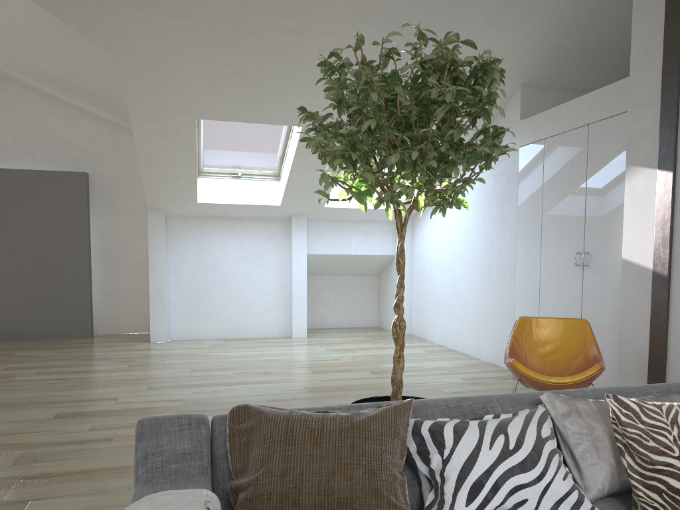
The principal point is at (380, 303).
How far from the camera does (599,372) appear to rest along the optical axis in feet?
12.5

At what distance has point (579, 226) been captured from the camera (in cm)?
494

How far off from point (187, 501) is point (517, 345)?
10.6ft

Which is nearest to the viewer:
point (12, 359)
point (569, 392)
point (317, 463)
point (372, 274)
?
point (317, 463)

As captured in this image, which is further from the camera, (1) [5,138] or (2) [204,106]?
(1) [5,138]

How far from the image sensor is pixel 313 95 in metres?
5.62

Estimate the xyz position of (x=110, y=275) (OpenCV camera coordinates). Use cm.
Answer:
(-385, -41, 840)

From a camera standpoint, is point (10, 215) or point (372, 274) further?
point (372, 274)

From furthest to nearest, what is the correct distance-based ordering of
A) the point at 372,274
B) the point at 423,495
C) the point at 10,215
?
the point at 372,274 → the point at 10,215 → the point at 423,495

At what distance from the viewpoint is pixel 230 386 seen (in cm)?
521

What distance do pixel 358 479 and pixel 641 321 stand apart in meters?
3.11

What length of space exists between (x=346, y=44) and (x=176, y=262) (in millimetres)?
4092

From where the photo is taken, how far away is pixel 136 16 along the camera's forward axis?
4.48 meters

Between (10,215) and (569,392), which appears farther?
(10,215)

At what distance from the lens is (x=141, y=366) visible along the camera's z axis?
6083mm

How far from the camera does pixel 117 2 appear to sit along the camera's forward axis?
14.2 ft

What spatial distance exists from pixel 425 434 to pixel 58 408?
12.1 ft

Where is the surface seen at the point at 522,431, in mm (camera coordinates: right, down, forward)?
(433, 390, 1794)

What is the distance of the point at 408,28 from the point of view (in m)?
4.90

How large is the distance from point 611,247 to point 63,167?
285 inches

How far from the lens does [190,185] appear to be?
7056mm

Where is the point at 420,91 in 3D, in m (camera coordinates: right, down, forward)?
(0.15, -0.81, 2.24)

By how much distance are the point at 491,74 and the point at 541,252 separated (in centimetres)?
367
